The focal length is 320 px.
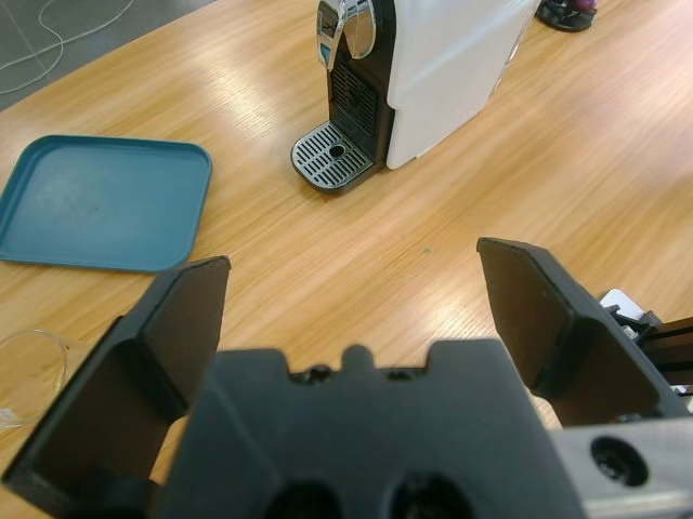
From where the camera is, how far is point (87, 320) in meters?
0.333

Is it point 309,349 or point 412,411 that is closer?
point 412,411

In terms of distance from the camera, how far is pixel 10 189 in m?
0.370

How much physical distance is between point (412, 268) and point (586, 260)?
206 mm

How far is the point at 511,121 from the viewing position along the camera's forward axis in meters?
0.440

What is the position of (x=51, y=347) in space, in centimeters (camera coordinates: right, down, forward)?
(-30.9, 6.9, 32.3)

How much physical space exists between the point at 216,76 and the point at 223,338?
0.367 meters

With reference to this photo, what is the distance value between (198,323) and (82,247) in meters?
0.367

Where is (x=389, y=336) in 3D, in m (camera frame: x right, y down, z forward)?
(0.038, 0.060, 0.340)

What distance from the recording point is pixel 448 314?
35.0 centimetres

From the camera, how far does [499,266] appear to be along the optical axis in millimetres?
109

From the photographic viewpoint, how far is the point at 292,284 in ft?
1.165

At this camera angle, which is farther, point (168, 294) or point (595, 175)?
point (595, 175)

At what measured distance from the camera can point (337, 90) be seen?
1.122 ft

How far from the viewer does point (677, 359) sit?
0.856 feet

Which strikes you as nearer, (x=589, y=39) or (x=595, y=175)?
(x=595, y=175)

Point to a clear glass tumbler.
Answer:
(33, 362)

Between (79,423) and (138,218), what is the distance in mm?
381
